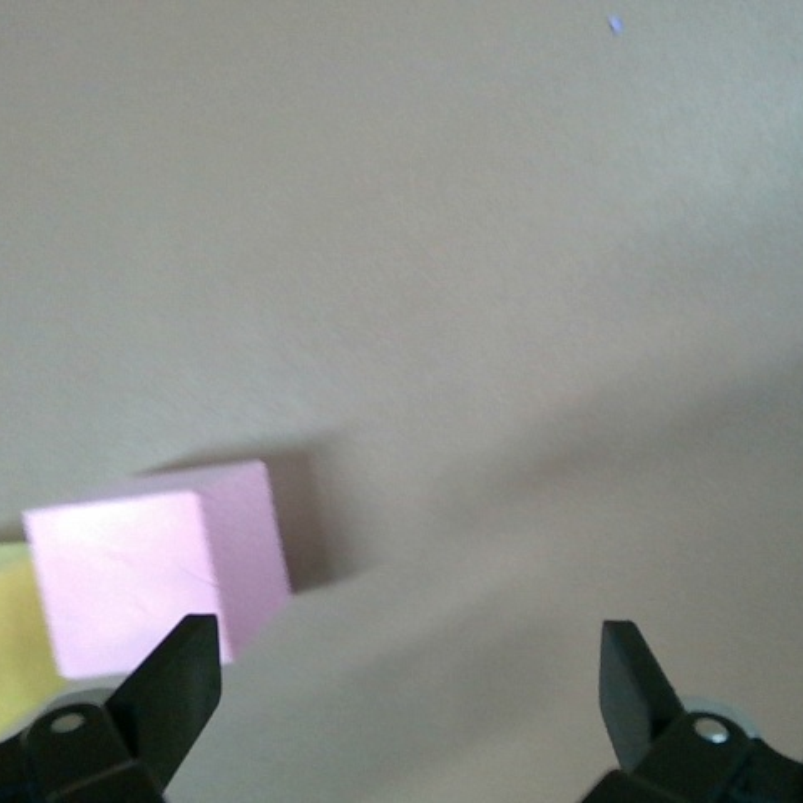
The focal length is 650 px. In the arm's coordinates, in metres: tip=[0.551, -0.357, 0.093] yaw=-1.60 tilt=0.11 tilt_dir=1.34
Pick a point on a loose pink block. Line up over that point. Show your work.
Loose pink block: pixel (159, 564)
Spot straight below the gripper: (453, 546)
Error right in the picture ≈ -0.091 m
Error up in the picture ≈ 0.009 m (measured parallel to the ground, though from here the point appears below the landing spot)
Picture right, in the arm's axes = (cos(yaw), sin(yaw)) = (cos(-1.60), sin(-1.60)) = (-0.029, -1.000)
Picture up, in the arm's axes = (-sin(yaw), cos(yaw)) = (1.000, -0.029)
Move = error right · picture right + error up · picture up = -0.091 · (-0.029, -1.000) + 0.009 · (1.000, -0.029) = (0.012, 0.091) m
Goal = tip + move = (0.551, -0.357) + (0.012, 0.091) = (0.563, -0.266) m
Length of the move = √(0.012² + 0.091²) = 0.092 m
Lined up before the move (within 0.02 m)? 0.092 ≥ 0.02, so no
